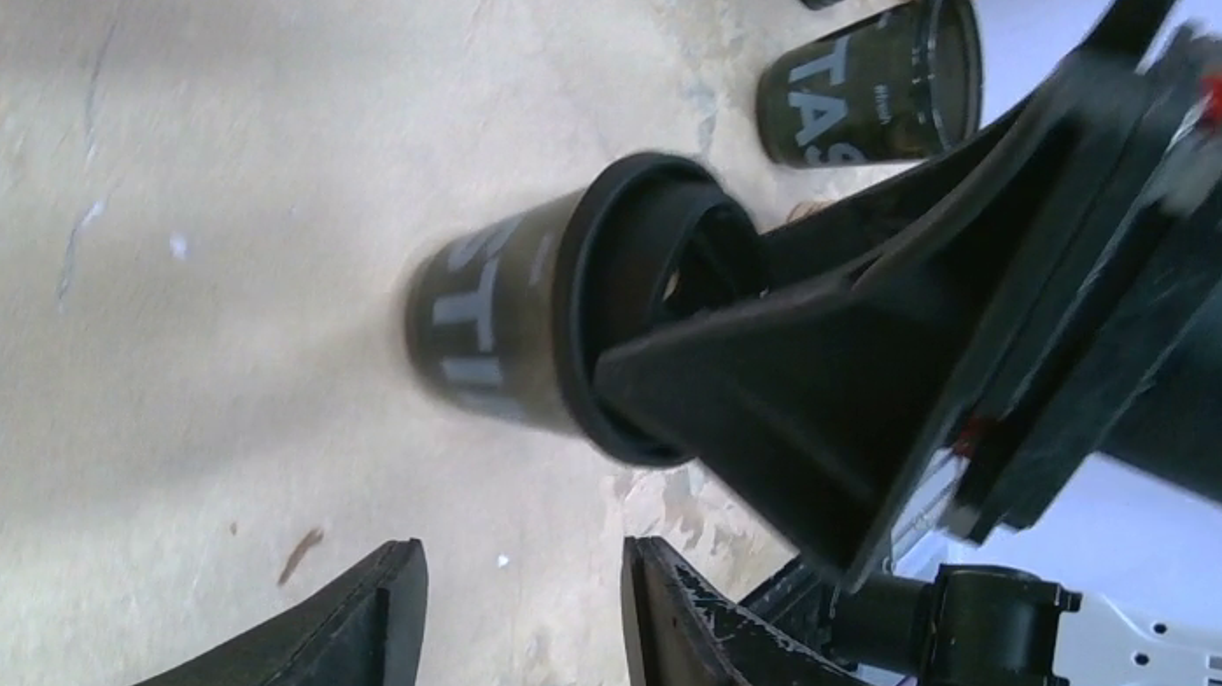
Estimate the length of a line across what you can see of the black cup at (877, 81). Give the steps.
Physical span: about 11.3 cm
Edge pixels: (758, 90), (980, 75)
Apparent span = sqrt((980 - 758)^2 + (90 - 75)^2) = 223 px
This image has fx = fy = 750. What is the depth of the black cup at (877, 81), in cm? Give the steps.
Distance = focal length * physical span / apparent span = 750 * 11.3 / 223 = 38.0 cm
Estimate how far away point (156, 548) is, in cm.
21.0
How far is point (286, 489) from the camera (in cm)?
23.6
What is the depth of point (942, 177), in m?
0.191
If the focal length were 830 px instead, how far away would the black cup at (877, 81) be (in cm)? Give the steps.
Distance = focal length * physical span / apparent span = 830 * 11.3 / 223 = 42.1 cm
